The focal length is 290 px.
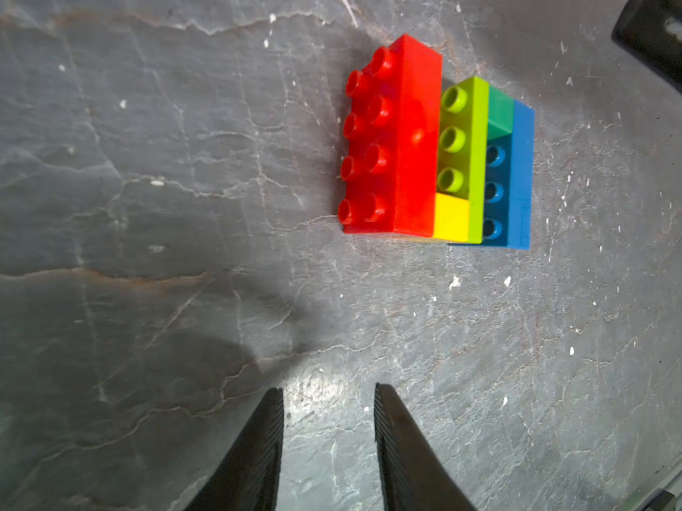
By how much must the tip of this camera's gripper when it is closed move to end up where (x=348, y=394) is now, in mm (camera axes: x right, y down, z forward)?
(7, 9, 28)

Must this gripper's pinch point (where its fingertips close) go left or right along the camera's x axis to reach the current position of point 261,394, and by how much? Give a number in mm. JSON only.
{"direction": "left", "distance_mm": 25}

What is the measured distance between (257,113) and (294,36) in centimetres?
3.4

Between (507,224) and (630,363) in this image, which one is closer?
(507,224)

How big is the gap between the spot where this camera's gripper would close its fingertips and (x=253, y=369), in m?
0.029

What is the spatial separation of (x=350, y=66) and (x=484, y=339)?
0.158m

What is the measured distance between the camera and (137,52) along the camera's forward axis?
80 millimetres

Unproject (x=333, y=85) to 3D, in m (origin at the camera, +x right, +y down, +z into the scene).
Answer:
(-0.003, -0.066, 0.116)

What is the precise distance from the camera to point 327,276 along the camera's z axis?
11.8 centimetres

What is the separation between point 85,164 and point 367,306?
108mm

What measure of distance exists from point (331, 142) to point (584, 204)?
251mm

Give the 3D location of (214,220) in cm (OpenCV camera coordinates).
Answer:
(-4.3, -1.1, 9.4)

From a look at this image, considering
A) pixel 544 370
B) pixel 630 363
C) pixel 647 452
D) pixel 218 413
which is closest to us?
pixel 218 413

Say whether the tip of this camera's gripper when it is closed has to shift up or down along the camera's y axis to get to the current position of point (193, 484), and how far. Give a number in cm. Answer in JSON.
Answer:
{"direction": "down", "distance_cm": 2.3}

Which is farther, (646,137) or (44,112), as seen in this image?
(646,137)

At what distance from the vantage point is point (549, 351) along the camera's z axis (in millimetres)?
222

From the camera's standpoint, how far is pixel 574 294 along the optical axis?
0.802 feet

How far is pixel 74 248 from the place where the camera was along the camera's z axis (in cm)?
7.5

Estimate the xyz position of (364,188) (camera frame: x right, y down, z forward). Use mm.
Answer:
(9, -24, 110)

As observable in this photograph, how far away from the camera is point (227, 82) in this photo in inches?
3.72

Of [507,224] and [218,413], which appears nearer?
[218,413]

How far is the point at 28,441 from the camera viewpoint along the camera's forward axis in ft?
0.237

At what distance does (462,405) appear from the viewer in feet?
0.551

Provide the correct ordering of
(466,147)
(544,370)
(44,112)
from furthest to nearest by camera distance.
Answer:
(544,370)
(466,147)
(44,112)

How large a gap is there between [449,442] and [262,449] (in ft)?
0.421

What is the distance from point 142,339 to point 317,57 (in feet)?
0.374

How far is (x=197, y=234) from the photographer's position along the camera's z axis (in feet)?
0.299
